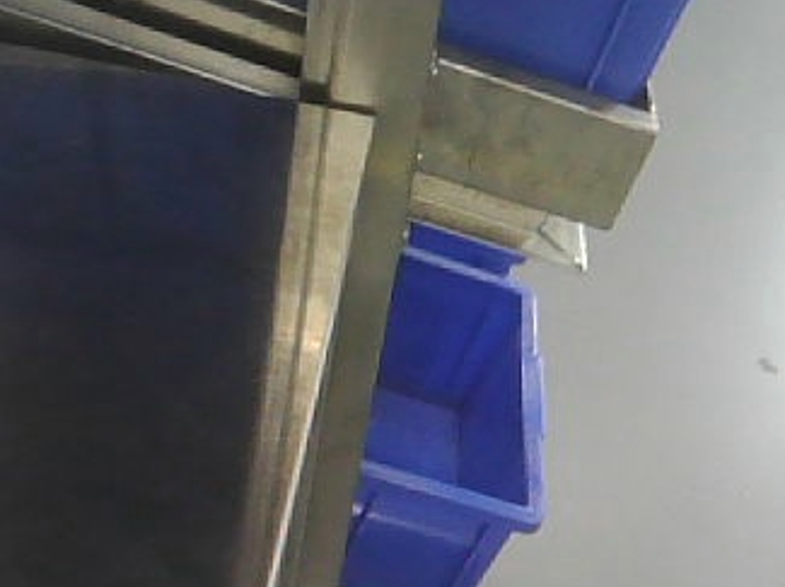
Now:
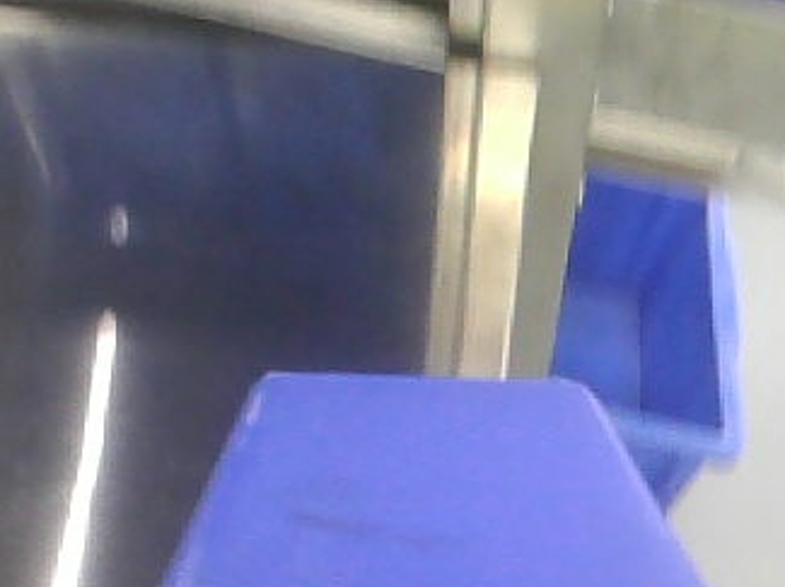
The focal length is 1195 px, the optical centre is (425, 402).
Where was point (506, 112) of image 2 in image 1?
[344, 153]
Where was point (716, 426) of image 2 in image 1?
[521, 504]
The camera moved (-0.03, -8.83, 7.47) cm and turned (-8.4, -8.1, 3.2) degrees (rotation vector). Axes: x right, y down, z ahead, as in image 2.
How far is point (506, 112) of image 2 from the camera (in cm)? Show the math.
Same point in image 1: (344, 153)
Lens distortion: small
Without the rotation = (344, 153) rotated by (8.4, 8.1, -3.2) degrees = (494, -37)
Disparity in y = -37 - 112 = -149 px
Pixels from centre = -37 - 402 = -439 px
Depth = (focal length * move down - pixels from centre * move ahead) / disparity = (1195 * (-8.83) - (-439) * 7.47) / (-149) = (-10551.85 - (-3279.33)) / (-149) = -7272.52 / (-149) = 48.8 cm
